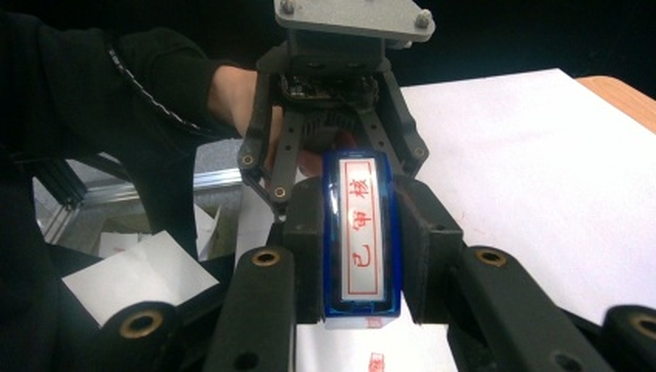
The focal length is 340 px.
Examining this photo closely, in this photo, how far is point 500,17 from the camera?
703 mm

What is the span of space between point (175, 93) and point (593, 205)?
0.406 meters

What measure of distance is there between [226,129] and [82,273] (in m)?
0.183

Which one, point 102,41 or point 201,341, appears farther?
point 102,41

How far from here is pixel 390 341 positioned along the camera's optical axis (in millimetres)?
249

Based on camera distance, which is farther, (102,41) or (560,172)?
(560,172)

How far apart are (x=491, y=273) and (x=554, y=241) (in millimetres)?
298

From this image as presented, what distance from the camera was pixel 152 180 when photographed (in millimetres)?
427

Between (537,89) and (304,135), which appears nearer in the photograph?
(304,135)

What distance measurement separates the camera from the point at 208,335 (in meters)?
0.067

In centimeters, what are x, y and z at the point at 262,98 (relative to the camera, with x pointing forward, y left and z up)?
(17.7, 3.4, 4.6)

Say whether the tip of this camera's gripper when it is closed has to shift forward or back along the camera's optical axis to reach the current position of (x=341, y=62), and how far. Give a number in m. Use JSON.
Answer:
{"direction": "forward", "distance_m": 0.056}

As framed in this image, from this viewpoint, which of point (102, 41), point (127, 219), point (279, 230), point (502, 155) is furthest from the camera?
point (127, 219)

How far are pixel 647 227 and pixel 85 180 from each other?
6.534ft

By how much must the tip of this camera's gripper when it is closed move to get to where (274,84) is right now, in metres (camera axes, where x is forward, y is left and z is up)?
(0.067, 0.037, 0.060)

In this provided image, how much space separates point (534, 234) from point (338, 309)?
0.970 feet

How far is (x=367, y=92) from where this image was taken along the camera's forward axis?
0.595ft

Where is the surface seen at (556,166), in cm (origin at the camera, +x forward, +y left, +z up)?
(37.4, -25.6, 2.1)

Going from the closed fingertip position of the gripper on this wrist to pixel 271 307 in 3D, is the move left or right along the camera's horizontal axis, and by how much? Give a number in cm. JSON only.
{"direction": "left", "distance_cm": 1.8}

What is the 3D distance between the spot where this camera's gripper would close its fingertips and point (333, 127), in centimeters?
8.3

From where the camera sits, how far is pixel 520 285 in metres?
0.062

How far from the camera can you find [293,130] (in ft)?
0.569

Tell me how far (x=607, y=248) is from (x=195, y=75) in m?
0.386

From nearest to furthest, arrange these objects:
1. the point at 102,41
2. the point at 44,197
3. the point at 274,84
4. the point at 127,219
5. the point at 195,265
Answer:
the point at 274,84 < the point at 102,41 < the point at 195,265 < the point at 127,219 < the point at 44,197

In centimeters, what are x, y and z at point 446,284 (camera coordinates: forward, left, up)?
(7.7, -2.7, -2.3)

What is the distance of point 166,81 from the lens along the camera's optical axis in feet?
0.922

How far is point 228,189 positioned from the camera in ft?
4.668
